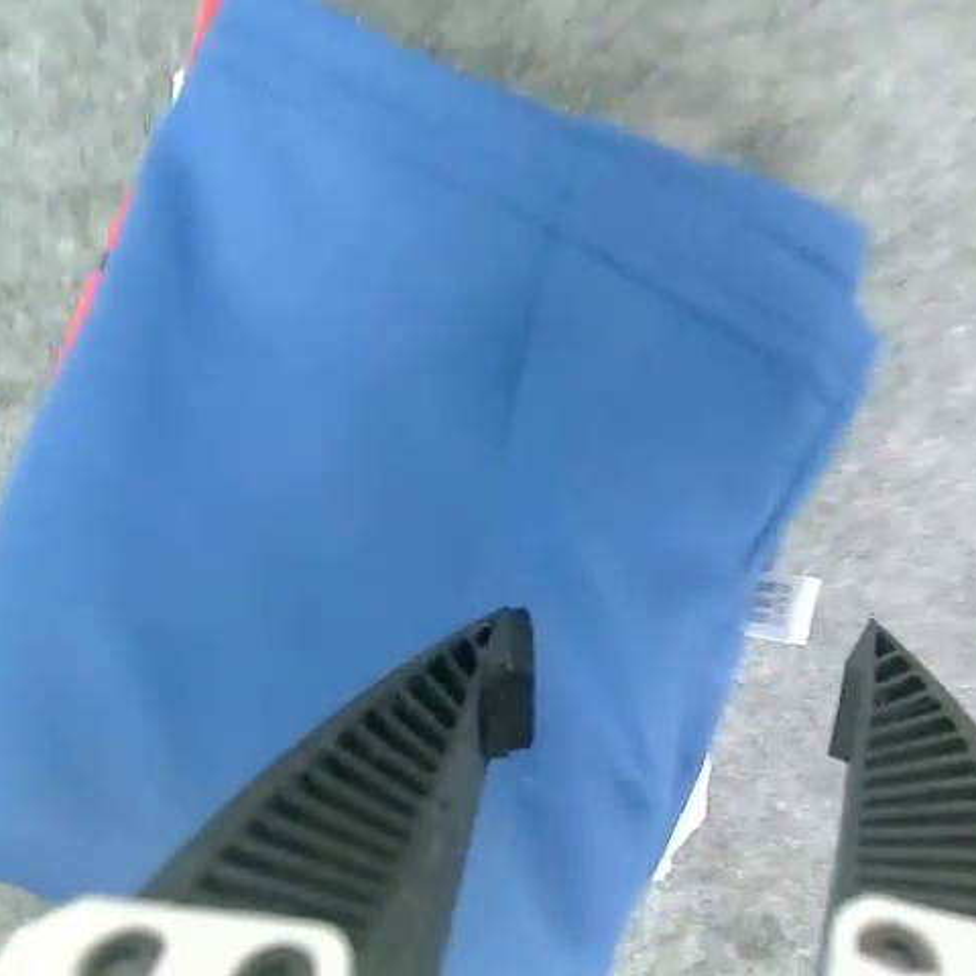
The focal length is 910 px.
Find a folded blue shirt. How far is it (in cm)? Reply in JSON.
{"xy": [421, 468], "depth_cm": 17.4}
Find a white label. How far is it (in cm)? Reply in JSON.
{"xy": [783, 602], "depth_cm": 18.7}
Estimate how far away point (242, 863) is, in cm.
8.5
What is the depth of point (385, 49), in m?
0.166
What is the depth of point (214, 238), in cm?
16.6
